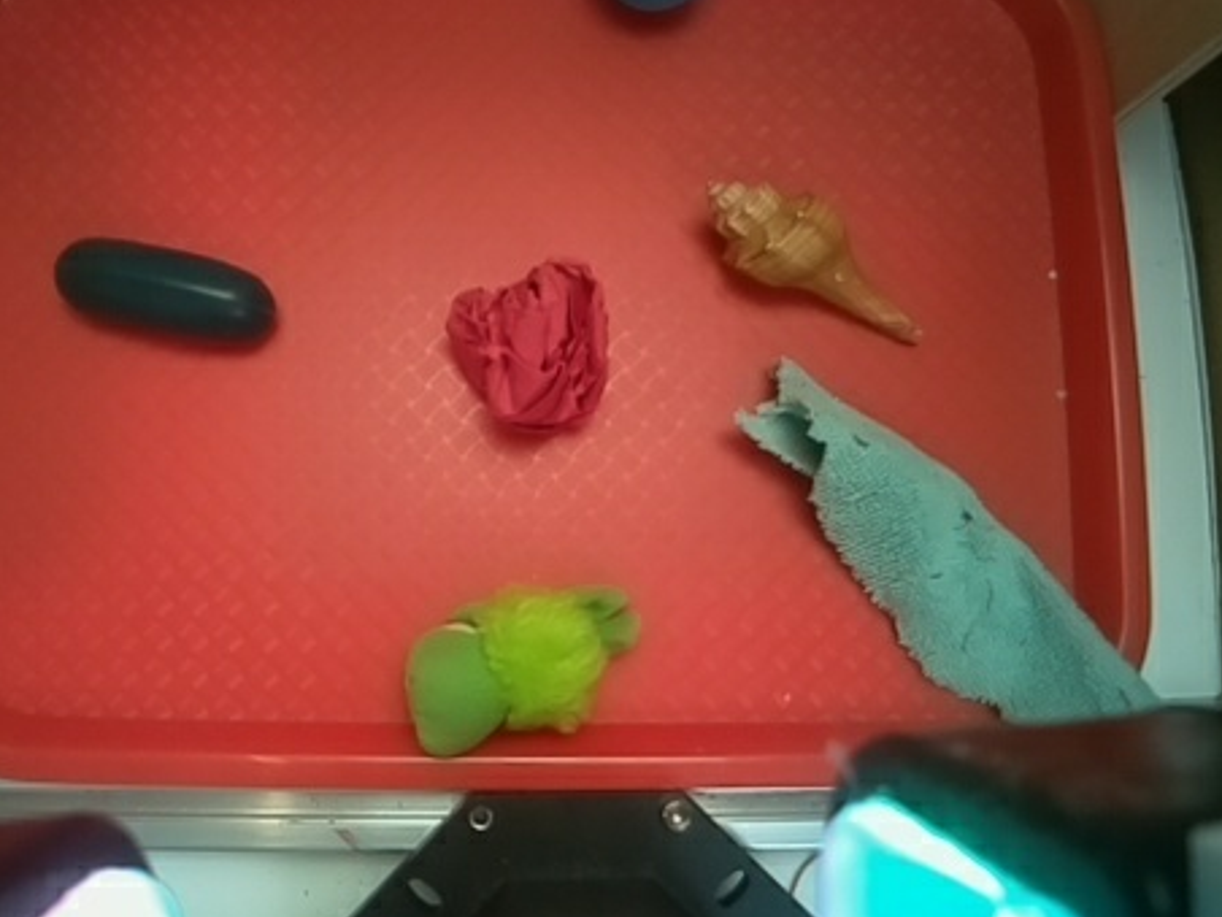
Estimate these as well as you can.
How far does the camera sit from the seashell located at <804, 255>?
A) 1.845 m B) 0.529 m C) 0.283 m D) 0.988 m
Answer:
C)
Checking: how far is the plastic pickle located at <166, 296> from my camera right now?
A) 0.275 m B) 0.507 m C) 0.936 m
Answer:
A)
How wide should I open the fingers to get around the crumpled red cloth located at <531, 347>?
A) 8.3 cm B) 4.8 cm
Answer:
B)
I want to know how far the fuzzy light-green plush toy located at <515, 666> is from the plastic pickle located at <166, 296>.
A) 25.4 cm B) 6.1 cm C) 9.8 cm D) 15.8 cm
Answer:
D)
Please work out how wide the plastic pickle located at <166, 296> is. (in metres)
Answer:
0.027 m
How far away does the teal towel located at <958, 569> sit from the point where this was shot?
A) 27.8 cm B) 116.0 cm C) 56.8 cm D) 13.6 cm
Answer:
A)
